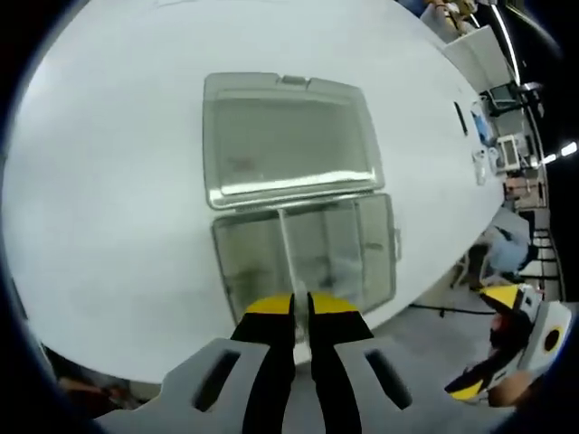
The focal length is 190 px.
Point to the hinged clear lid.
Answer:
[288,135]

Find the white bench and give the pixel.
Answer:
(99, 182)

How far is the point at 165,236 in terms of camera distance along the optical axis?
0.469 ft

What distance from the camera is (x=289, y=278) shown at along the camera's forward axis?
18.5cm

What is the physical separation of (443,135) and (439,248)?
0.258m

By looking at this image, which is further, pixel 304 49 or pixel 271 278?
pixel 304 49

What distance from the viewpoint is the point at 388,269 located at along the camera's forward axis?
0.600ft

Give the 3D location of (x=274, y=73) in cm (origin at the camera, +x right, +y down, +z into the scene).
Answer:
(-2.1, -12.3, 14.1)

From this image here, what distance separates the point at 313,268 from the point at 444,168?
0.350 meters

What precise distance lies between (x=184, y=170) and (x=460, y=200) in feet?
1.752

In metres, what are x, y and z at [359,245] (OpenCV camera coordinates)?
(0.073, 0.041, 0.215)

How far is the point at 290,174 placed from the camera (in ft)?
0.522

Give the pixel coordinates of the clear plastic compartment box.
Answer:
[302,249]

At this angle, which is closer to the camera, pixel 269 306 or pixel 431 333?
pixel 269 306

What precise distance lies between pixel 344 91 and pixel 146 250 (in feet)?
0.839

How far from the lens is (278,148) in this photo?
6.17 inches

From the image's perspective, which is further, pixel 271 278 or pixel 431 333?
pixel 431 333

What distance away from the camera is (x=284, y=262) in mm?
183

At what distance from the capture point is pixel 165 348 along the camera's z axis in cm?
13.0

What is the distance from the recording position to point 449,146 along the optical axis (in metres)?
0.334
